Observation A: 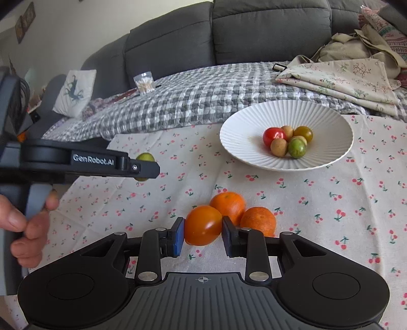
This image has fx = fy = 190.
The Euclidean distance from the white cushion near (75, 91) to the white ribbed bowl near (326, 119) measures 1.453 meters.
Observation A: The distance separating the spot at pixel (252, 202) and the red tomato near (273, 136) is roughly 0.112 meters.
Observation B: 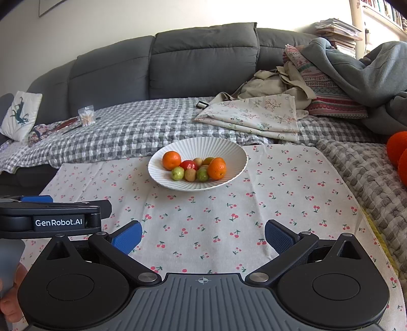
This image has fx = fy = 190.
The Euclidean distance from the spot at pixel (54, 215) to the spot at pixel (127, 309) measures 0.112 meters.
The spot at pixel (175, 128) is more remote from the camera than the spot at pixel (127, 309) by 0.504 meters.
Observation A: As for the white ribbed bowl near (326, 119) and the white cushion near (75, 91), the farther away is the white cushion.
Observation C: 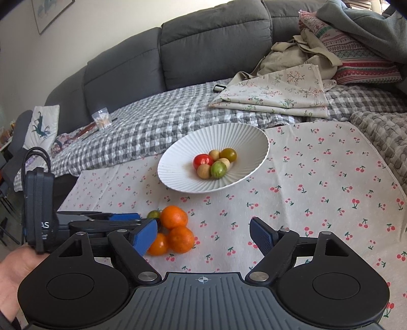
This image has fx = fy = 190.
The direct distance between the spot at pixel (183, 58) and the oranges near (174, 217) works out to 0.835 meters.
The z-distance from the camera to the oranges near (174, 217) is 0.270 meters.
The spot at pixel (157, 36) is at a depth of 0.847 meters.
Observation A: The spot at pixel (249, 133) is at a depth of 0.318 meters.
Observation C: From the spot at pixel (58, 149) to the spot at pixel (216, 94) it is 0.875 meters.
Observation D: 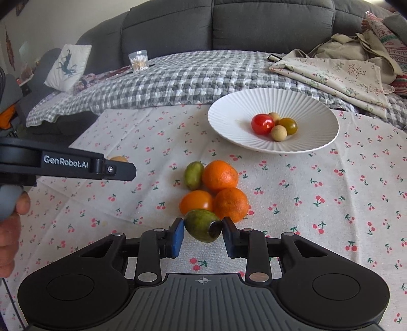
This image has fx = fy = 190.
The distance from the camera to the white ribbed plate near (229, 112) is 0.323 meters.
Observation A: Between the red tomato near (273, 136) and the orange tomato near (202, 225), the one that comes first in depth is the orange tomato.
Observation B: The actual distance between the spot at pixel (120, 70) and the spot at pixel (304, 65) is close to 0.942 meters.
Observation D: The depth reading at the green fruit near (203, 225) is 0.130 meters.
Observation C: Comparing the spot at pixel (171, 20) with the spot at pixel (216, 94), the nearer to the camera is the spot at pixel (216, 94).
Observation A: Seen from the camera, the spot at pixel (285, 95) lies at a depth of 0.355 meters.
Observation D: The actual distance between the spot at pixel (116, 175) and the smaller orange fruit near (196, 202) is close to 0.088 meters.
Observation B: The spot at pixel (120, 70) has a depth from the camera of 0.892 meters.
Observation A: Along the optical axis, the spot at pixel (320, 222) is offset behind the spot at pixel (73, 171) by 0.072 meters.
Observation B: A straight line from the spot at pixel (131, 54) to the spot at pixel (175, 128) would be 0.738 meters long.
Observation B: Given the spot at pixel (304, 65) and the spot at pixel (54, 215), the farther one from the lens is the spot at pixel (304, 65).
